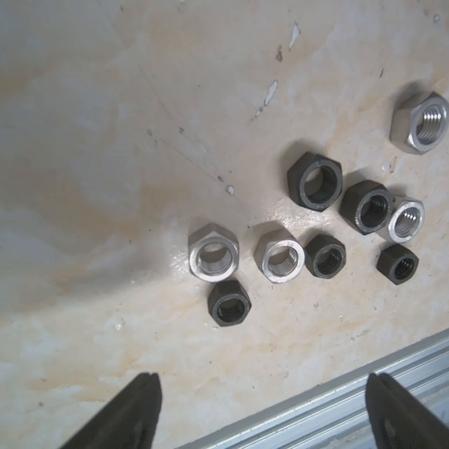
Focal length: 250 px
To hold on to the black nut at (320, 182) with a single half-width crop, which side should I cut away, left or right?

left

If the image's left-right axis were reversed, which side of the silver nut at (420, 122) would the black nut at (320, 182) be on: right or left?

right

